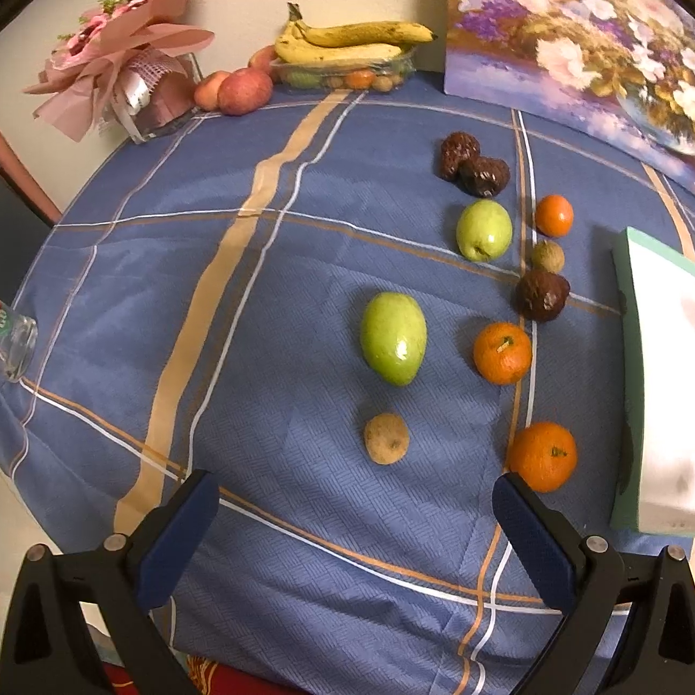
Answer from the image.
Is the small brown fruit at pixel 385,438 narrow enough for fingers limited to a 1 cm opening?
Answer:
no
For the green mango at pixel 393,337 to reach the location of the small brown fruit at pixel 385,438, what distances along the camera's left/right, up/down and forward/back are needed?
Answer:
left by 0.4 cm, then down by 5.2 cm, then back by 0.0 cm
what's the camera-frame offset from the green mango at pixel 393,337 to the green apple at pixel 483,230 (left/right, up/down, forward/back)?
Answer:
right by 6.3 cm, then up by 7.4 cm, then forward by 1.8 cm
